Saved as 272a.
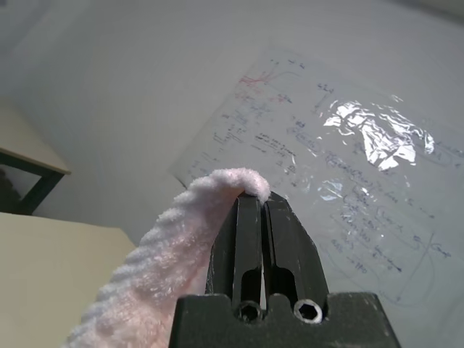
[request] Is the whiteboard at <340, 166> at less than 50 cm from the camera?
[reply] no
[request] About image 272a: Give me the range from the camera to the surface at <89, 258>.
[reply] around 80.2 cm
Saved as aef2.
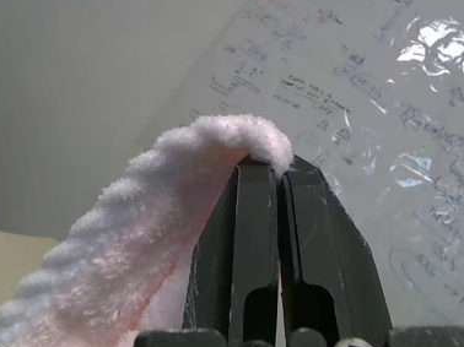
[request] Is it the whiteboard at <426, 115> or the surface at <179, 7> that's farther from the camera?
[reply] the surface at <179, 7>
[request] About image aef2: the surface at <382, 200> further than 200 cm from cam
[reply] no
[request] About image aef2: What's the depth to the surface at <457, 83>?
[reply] around 113.9 cm
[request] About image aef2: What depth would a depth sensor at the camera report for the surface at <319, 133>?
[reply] around 123.2 cm
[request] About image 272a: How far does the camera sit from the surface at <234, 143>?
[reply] around 133.0 cm
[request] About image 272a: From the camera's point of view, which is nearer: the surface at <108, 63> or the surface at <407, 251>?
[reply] the surface at <407, 251>
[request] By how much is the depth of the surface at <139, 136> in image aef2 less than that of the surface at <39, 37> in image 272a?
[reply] 46.8 cm
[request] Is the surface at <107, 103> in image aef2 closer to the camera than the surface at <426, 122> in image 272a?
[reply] no
